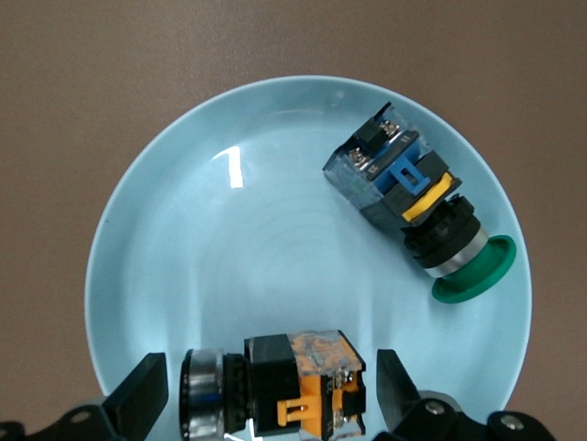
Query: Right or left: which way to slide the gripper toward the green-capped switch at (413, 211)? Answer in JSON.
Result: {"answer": "right"}
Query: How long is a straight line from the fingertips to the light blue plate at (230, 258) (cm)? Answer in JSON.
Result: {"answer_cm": 5.1}
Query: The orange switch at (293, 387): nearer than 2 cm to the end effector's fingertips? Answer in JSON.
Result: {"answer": false}
